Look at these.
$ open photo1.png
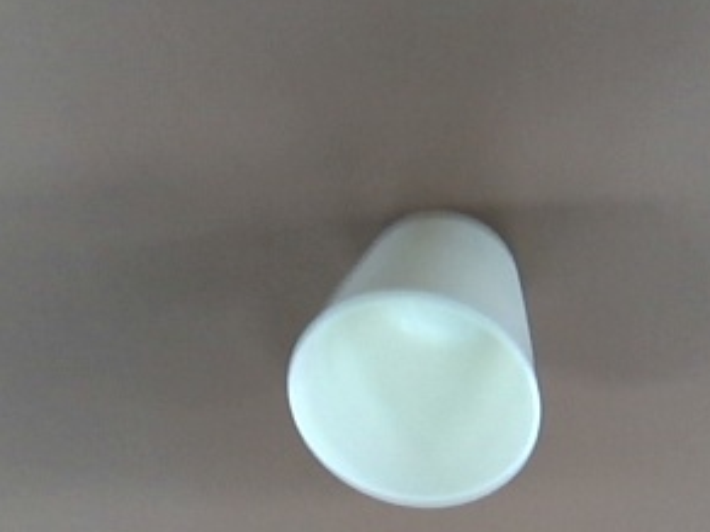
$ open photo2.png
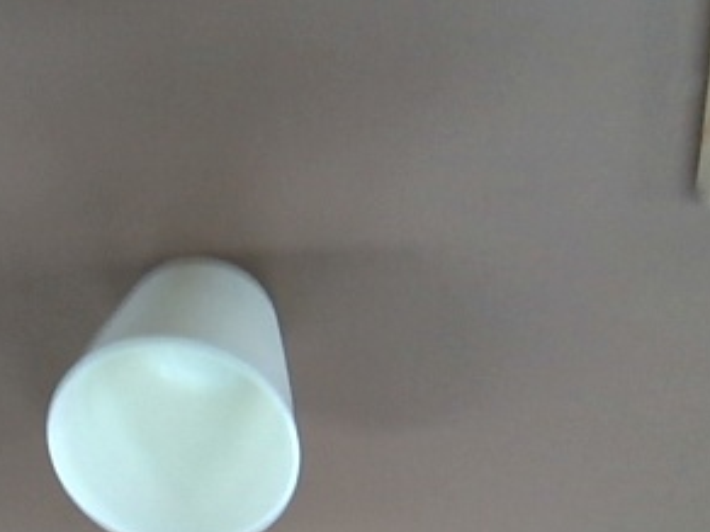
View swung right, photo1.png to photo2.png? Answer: yes
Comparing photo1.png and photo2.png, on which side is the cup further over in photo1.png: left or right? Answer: right
